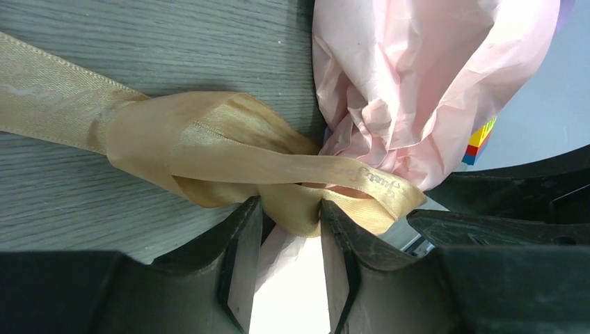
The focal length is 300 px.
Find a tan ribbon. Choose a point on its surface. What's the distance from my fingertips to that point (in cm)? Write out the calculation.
Where the fingertips would meet: at (288, 204), depth ≈ 14.9 cm
Tan ribbon: at (205, 142), depth ≈ 11.5 cm
Forward = object depth − fingertip depth = 11.5 − 14.9 = -3.4 cm
Right of the fingertips ≈ -3.1 cm
Down from the fingertips ≈ -2.8 cm
Total distance = √(forward² + right² + down²) = √((-3.4)² + (-3.1)² + (-2.8)²) = 5.4 cm
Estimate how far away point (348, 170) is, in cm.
13.9
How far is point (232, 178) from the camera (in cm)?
11.9
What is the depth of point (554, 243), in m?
0.163
